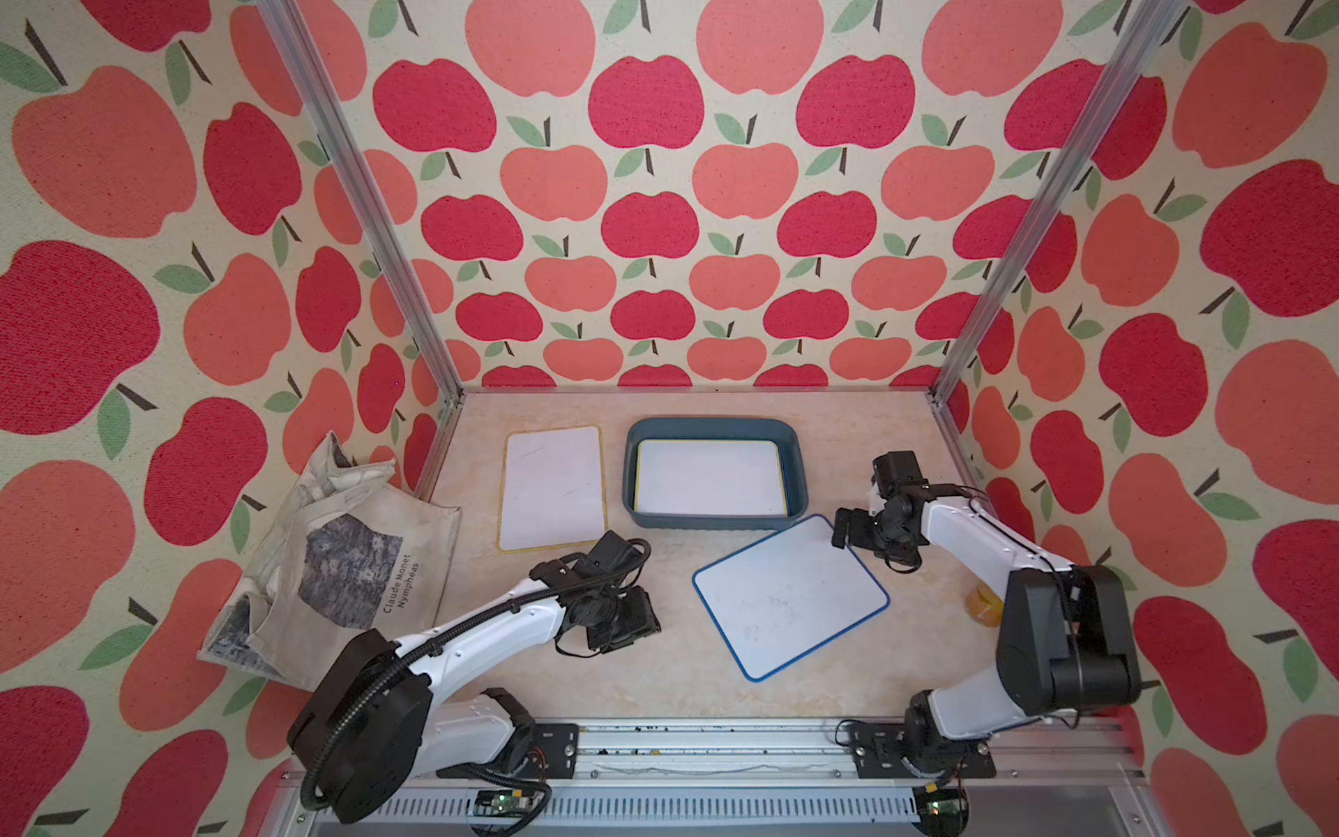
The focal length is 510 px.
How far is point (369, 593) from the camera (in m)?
0.839
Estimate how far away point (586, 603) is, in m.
0.614
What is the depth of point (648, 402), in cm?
121.1
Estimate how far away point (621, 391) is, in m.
1.262
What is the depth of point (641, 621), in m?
0.738
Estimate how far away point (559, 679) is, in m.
0.822
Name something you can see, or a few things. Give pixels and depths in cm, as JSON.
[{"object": "dark teal storage box", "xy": [698, 474], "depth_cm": 105.1}]
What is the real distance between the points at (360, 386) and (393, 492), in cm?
19.9
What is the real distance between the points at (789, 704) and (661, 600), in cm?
26.3
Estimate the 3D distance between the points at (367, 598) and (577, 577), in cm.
43.1
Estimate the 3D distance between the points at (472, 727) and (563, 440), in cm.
64.7
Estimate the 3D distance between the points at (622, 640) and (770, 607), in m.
0.289
